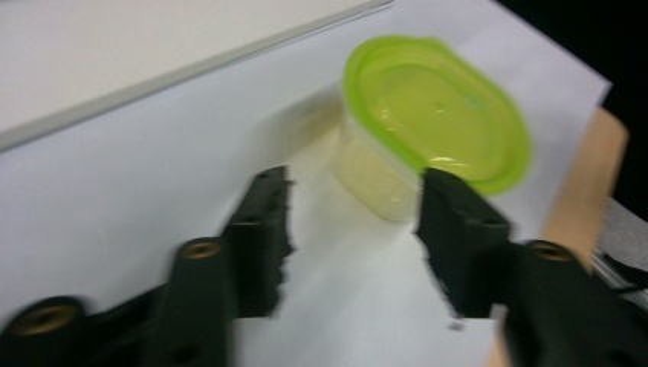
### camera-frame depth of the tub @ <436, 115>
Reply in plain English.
The tub @ <436, 115> sits about 17.4 cm away.

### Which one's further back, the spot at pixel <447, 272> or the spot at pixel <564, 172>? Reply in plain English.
I'd go with the spot at pixel <564, 172>.

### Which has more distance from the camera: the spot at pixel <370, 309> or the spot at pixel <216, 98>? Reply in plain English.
The spot at pixel <216, 98> lies farther out.

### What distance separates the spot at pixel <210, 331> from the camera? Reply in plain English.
The depth is 5.0 cm.

